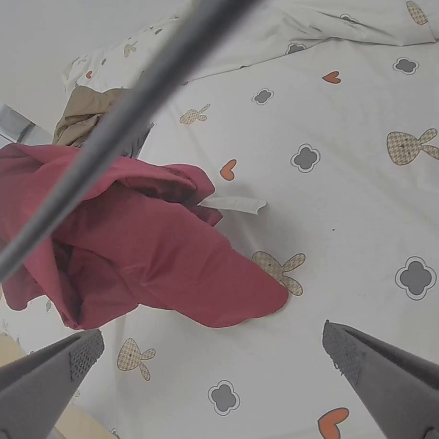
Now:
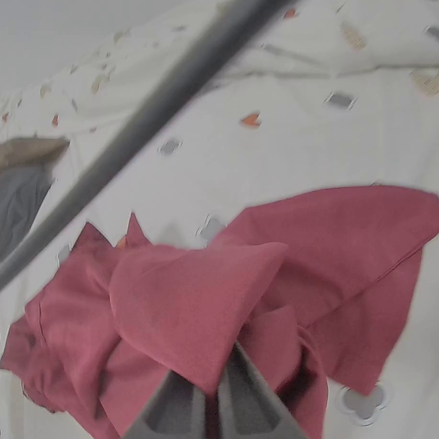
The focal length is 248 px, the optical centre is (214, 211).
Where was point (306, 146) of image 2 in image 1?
[377, 100]
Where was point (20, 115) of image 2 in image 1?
[105, 73]
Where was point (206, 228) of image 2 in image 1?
[298, 156]
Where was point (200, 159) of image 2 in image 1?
[290, 107]
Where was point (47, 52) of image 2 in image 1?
[125, 16]
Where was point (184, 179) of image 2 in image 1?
[277, 122]
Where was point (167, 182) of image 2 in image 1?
[262, 124]
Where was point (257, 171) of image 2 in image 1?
[338, 117]
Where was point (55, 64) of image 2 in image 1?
[132, 26]
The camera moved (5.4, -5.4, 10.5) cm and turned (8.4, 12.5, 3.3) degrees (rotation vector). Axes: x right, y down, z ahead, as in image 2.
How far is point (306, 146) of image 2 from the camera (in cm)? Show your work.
Match in image 1: (377, 100)
Lens distortion: too large to triangulate
Depth ≈ 30.7 cm
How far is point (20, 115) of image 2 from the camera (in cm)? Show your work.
Match in image 1: (105, 73)
Lens distortion: too large to triangulate
Depth ≈ 77.6 cm
